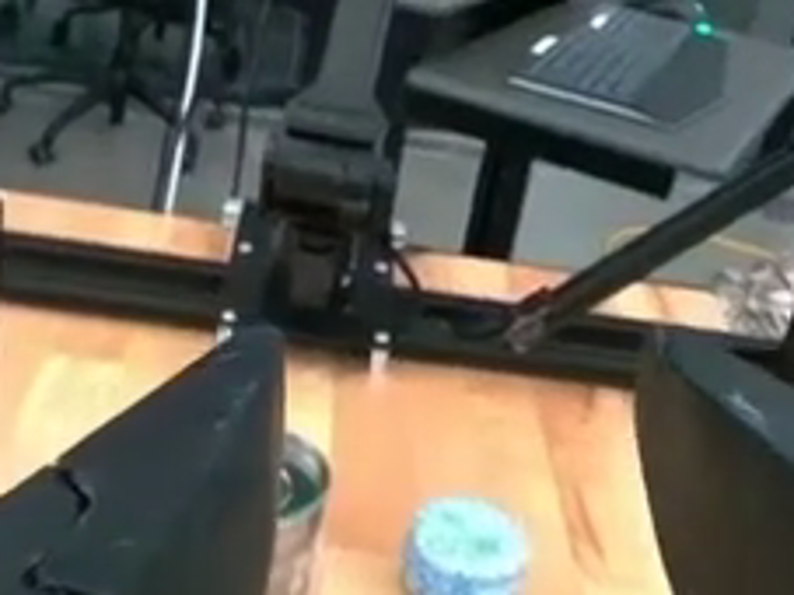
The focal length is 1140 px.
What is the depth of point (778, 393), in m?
0.09
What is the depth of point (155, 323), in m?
0.80
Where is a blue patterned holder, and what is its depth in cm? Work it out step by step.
Location: (470, 540)
Opposite edges: (407, 561), (526, 561)
Span in pixels = 526 - 407 = 119 px
True span ≈ 6.0 cm
Depth = focal length · true span / span in pixels = 1140 · 6.0 / 119 = 57.5 cm
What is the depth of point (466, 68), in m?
1.24
